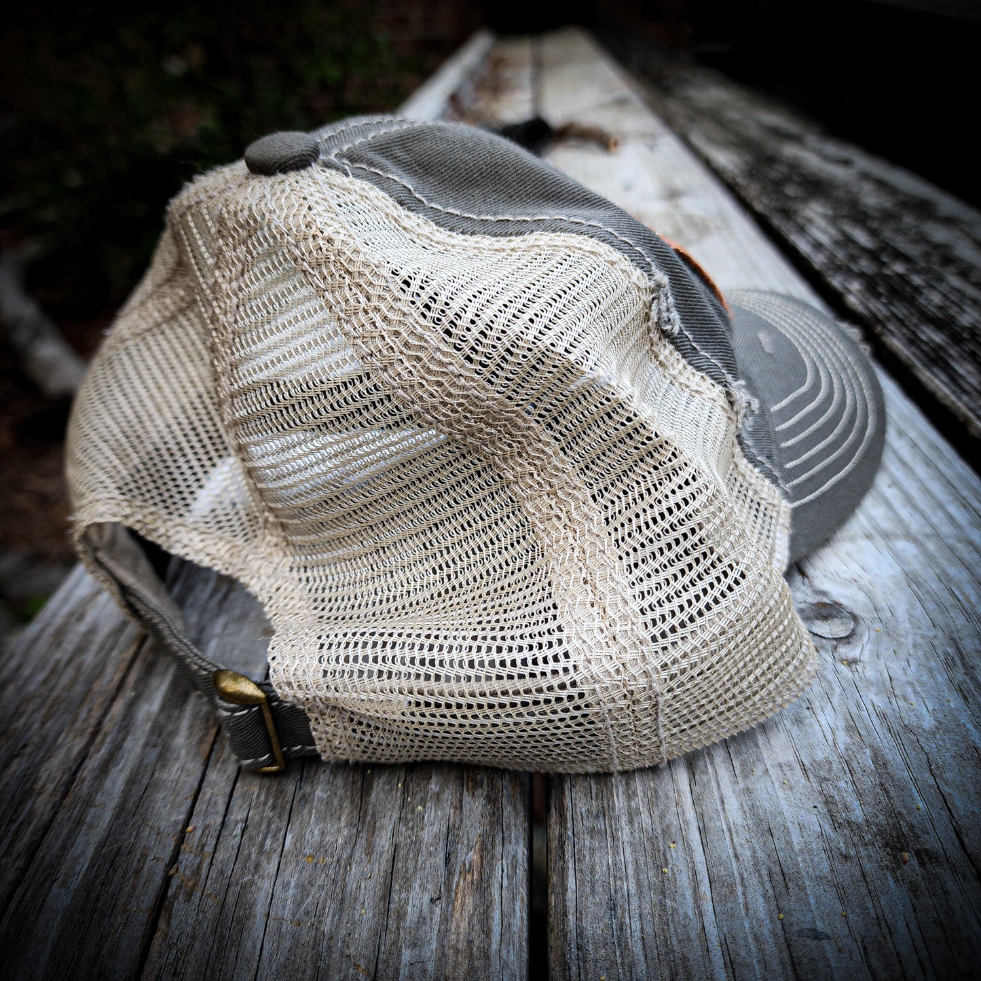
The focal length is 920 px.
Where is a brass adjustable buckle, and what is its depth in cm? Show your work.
Pixel: (250, 696)
Edges: (225, 668), (286, 767)
Size in the image = √((286 − 225)² + (767 − 668)²) = 116 px
Actual size ≈ 3.1 cm
Depth = focal length × actual size ÷ size in the image = 920 × 3.1 ÷ 116 = 24.6 cm
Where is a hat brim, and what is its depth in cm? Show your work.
Pixel: (809, 409)
Edges: (780, 295), (839, 527)
Size in the image = √((839 − 780)² + (527 − 295)²) = 239 px
Actual size ≈ 8.1 cm
Depth = focal length × actual size ÷ size in the image = 920 × 8.1 ÷ 239 = 31.2 cm
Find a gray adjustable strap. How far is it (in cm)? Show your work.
Pixel: (218, 685)
Edges: (89, 526), (288, 757)
Size in the image = √((288 − 89)² + (757 − 526)²) = 305 px
Actual size ≈ 8.4 cm
Depth = focal length × actual size ÷ size in the image = 920 × 8.4 ÷ 305 = 25.3 cm
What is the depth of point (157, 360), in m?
0.29
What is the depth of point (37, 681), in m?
0.30
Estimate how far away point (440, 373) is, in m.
0.23
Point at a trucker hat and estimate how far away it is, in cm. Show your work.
Pixel: (467, 458)
Edges: (102, 346), (815, 546)
Size in the image = √((815 − 102)² + (546 − 346)²) = 741 px
Actual size ≈ 20.0 cm
Depth = focal length × actual size ÷ size in the image = 920 × 20.0 ÷ 741 = 24.8 cm
